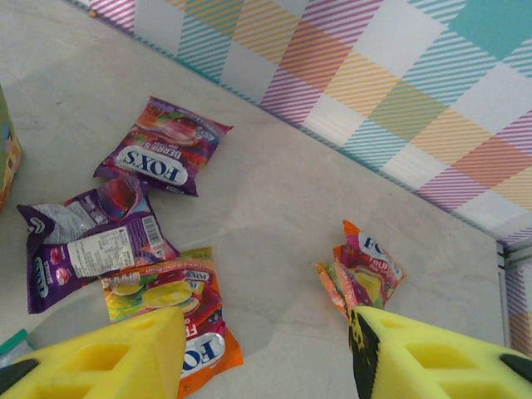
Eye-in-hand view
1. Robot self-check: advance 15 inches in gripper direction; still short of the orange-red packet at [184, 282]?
nope
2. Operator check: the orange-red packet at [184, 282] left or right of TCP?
left
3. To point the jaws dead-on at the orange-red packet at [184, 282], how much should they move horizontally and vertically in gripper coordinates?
left: 3.6 inches; down: 6.9 inches
